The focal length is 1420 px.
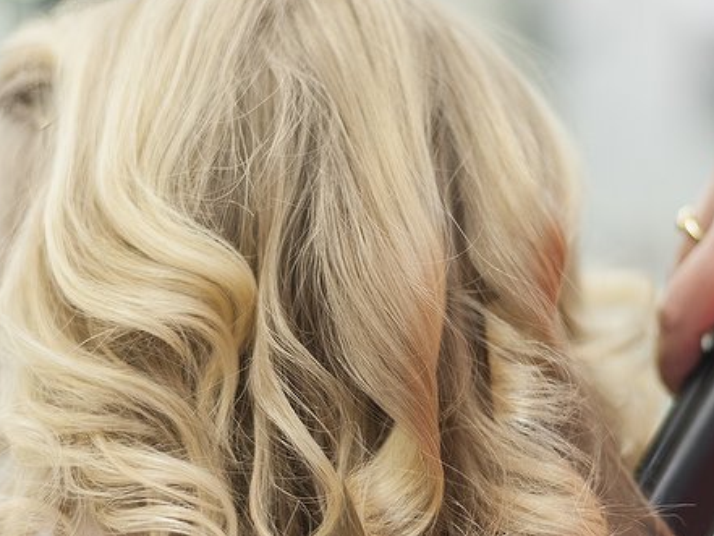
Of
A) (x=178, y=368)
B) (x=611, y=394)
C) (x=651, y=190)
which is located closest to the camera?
(x=178, y=368)

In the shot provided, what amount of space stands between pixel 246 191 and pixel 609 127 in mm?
2351

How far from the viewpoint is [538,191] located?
753 millimetres

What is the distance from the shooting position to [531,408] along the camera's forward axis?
2.40 feet

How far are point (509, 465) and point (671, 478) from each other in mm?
85

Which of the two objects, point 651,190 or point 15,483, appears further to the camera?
point 651,190

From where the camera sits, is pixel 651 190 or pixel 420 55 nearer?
pixel 420 55

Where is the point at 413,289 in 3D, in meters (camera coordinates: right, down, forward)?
(0.03, 0.01, 0.69)

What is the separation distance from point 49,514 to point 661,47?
253 cm

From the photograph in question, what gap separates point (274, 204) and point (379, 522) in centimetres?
17

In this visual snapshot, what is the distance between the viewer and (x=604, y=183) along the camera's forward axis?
294 centimetres

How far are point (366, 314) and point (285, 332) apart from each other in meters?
0.04

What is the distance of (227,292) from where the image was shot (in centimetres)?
70

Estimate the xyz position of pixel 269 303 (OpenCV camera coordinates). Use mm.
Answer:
(-43, 18, 701)

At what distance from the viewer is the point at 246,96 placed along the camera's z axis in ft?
2.41

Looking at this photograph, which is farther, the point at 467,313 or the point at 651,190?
the point at 651,190

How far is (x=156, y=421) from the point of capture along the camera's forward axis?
713mm

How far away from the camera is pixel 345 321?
2.28 feet

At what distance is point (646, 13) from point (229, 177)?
2.46 meters

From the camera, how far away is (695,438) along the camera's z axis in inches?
27.5

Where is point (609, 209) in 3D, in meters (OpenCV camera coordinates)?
(0.52, -0.12, 2.93)

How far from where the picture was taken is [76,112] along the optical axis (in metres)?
0.77

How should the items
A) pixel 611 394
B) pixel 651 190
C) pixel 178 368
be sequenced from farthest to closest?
pixel 651 190 > pixel 611 394 > pixel 178 368
